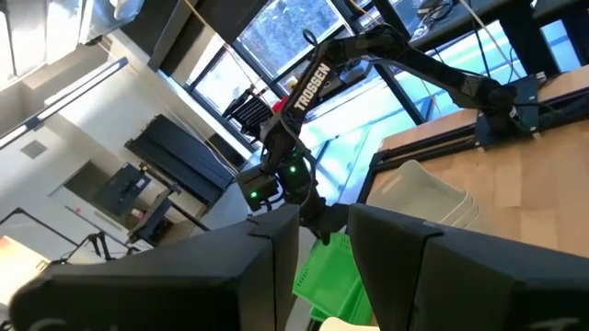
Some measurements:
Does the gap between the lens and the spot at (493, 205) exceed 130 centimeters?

No.

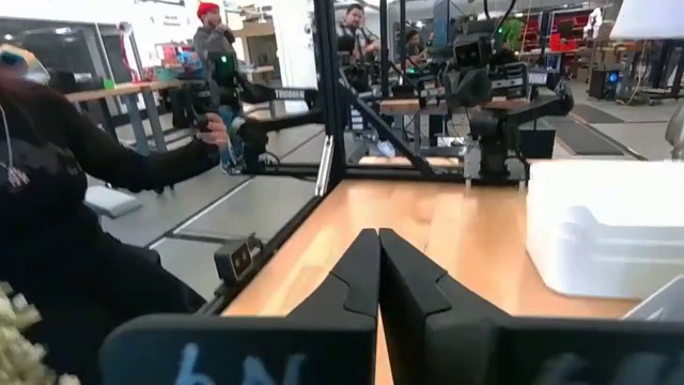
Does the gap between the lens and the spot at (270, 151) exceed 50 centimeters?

Yes.

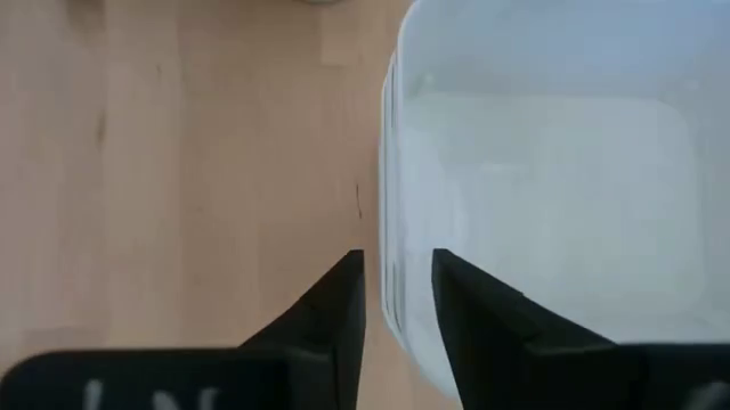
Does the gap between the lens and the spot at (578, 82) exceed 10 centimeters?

Yes.

